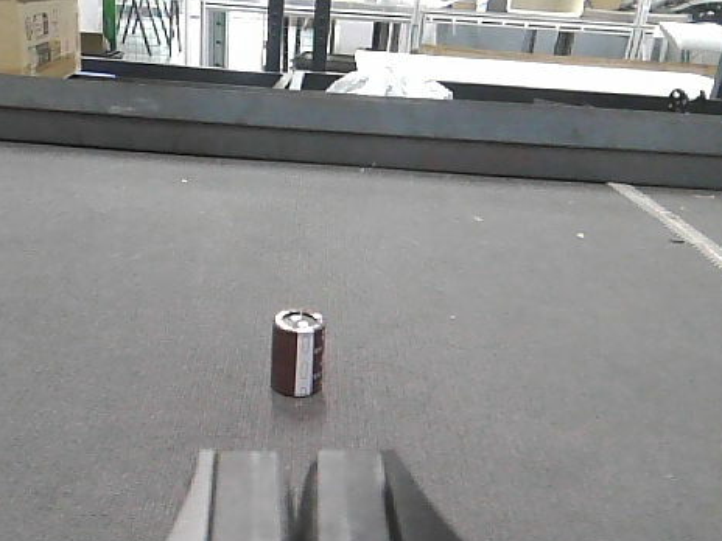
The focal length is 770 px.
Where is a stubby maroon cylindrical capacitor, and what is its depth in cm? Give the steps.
Pixel: (299, 330)
Opposite edges: (295, 395), (299, 310)
Span in the image = sqrt((299 - 295)**2 + (395 - 310)**2) = 85 px
True span ~ 4.9 cm
Distance from the camera = focal length * true span / span in the image = 770 * 4.9 / 85 = 44.4 cm
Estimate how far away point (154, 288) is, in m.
0.572
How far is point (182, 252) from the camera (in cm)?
64.6
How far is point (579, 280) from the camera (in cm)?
62.8
